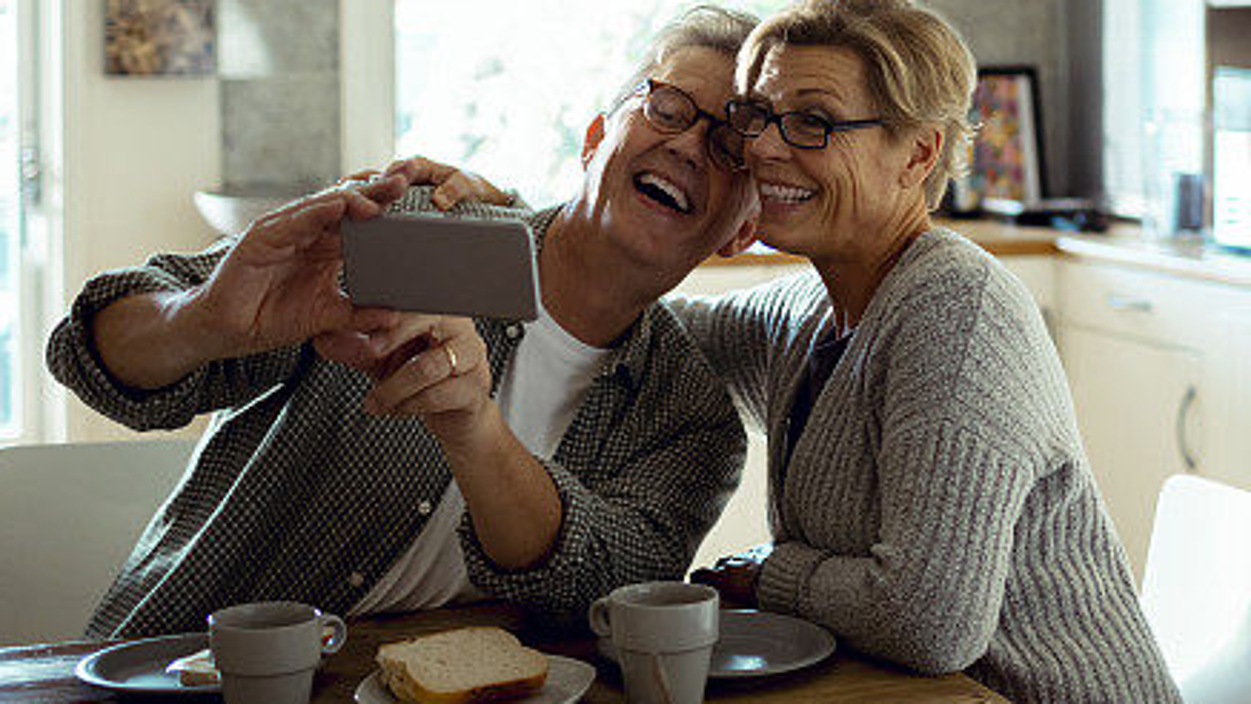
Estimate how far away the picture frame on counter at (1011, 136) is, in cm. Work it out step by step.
Edge pixels: (1007, 66), (1006, 202)
True size: about 34.2 cm
Size in the image = sqrt((1007 - 1006)^2 + (202 - 66)^2) = 136 px
Focal length: about 1960 px
Distance = focal length * true size / size in the image = 1960 * 34.2 / 136 = 492.9 cm
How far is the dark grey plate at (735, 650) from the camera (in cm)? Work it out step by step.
Edge pixels: (601, 646), (837, 646)
True size: about 20.3 cm
Size in the image = 837 - 601 = 236 px
Distance = focal length * true size / size in the image = 1960 * 20.3 / 236 = 168.6 cm
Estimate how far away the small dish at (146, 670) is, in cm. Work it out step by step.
Edge pixels: (74, 675), (215, 663)
True size: about 11.6 cm
Size in the image = sqrt((215 - 74)^2 + (675 - 663)^2) = 142 px
Distance = focal length * true size / size in the image = 1960 * 11.6 / 142 = 160.1 cm
